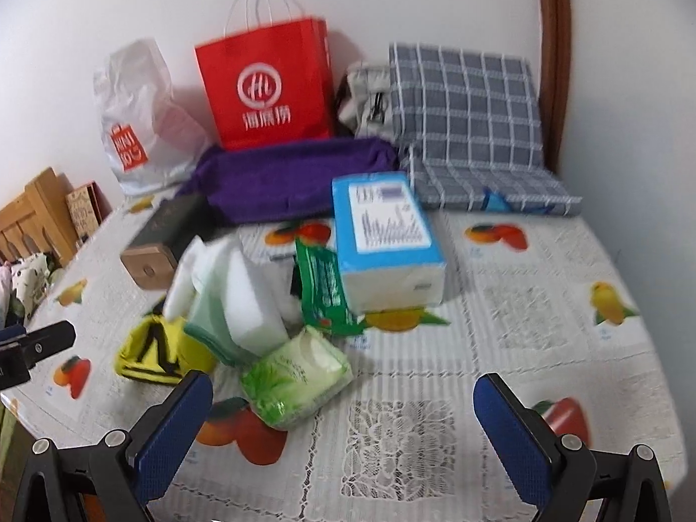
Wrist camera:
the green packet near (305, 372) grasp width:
54 mm
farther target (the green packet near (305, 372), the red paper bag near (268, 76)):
the red paper bag
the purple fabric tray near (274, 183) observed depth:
483 mm
